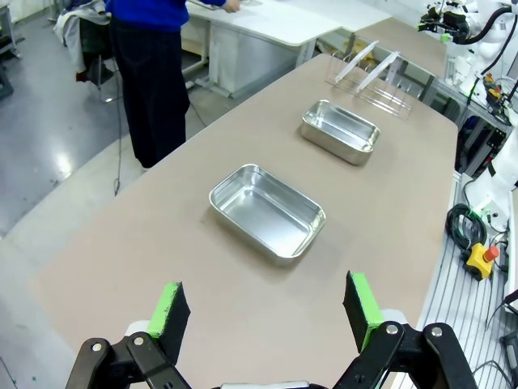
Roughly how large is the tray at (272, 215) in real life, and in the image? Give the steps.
Actual size ≈ 18.7 cm
Edge pixels: (226, 178), (309, 243)
Apparent size = √((309 - 226)² + (243 - 178)²) = 105 px
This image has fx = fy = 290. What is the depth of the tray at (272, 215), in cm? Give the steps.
Distance from the camera = focal length × actual size / apparent size = 290 × 18.7 / 105 = 51.6 cm
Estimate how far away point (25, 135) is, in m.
1.761
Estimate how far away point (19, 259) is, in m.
1.228
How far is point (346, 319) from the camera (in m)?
0.440
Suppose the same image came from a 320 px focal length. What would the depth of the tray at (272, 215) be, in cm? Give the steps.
Distance from the camera = focal length × actual size / apparent size = 320 × 18.7 / 105 = 57.0 cm
